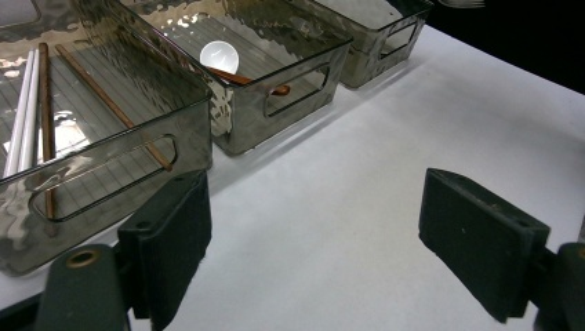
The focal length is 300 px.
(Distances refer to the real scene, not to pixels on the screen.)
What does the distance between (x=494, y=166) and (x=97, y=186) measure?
37.7cm

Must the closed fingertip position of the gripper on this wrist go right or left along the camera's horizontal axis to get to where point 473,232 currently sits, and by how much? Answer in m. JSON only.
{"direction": "right", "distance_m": 0.036}

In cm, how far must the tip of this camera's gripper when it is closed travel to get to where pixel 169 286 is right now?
6.2

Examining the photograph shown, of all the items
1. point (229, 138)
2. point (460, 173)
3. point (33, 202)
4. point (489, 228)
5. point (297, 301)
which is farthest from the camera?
point (460, 173)

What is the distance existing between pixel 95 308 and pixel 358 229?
8.39 inches

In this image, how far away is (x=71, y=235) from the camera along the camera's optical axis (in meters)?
0.188

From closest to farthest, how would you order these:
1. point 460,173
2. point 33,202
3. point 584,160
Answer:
point 33,202, point 460,173, point 584,160

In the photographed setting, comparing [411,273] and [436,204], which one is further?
[411,273]

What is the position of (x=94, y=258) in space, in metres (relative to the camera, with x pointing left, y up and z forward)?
(0.041, -0.019, 0.062)

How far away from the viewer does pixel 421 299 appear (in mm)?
212

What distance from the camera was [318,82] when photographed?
1.165 feet

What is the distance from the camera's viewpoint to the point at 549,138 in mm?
367

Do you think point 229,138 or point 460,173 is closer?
point 229,138

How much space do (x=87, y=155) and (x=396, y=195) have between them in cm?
23.6

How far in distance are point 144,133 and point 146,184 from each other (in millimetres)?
45

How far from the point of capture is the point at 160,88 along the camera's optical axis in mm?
277

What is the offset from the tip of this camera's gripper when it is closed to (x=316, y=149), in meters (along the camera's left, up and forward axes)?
(-0.014, 0.023, 0.180)

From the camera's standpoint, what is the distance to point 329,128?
0.317 m

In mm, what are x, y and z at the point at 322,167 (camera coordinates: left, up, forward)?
(-28, -1, 280)

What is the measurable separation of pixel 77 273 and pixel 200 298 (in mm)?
149

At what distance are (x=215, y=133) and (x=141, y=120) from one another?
79 millimetres

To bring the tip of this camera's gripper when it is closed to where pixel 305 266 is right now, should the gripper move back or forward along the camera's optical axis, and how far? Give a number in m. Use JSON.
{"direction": "forward", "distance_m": 0.102}

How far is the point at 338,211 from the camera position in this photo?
9.88 inches

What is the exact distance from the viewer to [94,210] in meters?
0.189

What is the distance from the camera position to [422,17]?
1.275 ft

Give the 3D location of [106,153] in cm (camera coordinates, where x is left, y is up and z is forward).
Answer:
(10.6, 0.7, 17.0)
